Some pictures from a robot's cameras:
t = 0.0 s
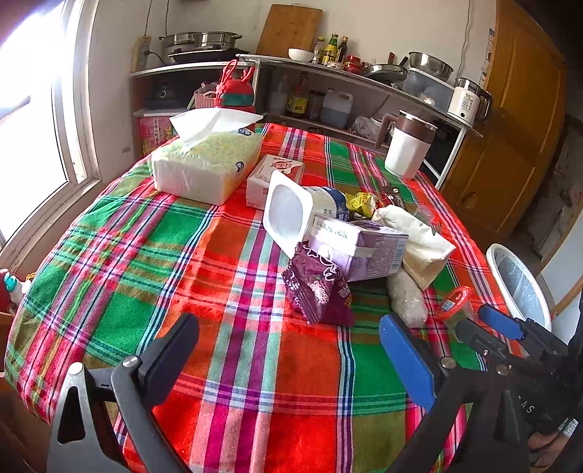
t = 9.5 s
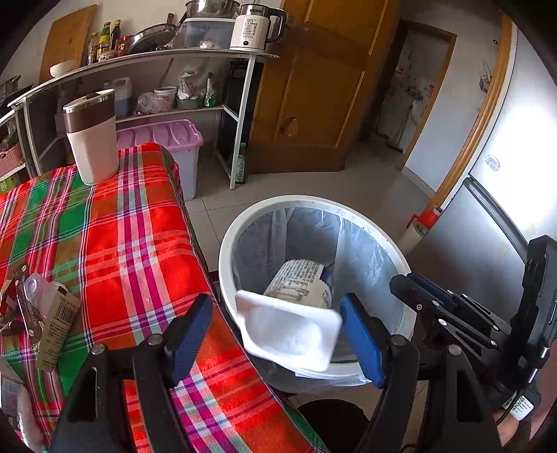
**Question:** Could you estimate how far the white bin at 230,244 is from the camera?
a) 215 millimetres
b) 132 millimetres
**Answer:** a) 215 millimetres

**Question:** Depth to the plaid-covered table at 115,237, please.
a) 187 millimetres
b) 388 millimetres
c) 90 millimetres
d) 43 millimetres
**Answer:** a) 187 millimetres

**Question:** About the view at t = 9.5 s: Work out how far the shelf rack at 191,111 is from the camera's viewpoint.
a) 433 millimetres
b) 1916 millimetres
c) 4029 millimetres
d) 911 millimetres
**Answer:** d) 911 millimetres

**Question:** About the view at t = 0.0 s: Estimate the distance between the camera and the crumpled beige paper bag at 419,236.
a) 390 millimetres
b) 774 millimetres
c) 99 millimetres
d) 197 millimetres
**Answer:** d) 197 millimetres

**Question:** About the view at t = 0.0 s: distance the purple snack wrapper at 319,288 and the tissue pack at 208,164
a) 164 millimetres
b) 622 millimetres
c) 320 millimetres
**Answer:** a) 164 millimetres

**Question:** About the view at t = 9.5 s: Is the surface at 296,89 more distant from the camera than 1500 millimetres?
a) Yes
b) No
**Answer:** b) No

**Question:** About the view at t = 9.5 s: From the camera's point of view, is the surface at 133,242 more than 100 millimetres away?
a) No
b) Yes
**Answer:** b) Yes

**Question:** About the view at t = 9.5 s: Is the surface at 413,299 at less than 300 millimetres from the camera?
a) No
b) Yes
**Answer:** b) Yes

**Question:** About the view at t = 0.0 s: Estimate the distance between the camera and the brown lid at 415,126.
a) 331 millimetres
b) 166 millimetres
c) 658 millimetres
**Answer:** a) 331 millimetres

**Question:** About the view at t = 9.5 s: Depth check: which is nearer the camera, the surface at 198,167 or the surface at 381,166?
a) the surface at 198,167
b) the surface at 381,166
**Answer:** a) the surface at 198,167

